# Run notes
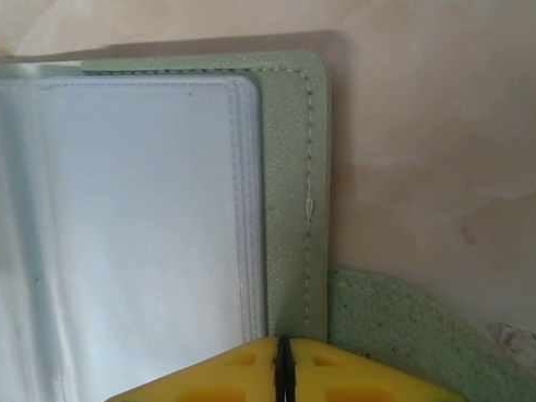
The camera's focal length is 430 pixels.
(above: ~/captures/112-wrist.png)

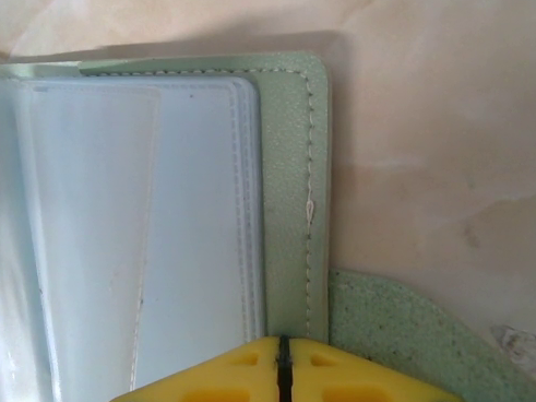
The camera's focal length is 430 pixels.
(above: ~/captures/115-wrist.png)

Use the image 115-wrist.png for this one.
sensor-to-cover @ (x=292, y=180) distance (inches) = 3
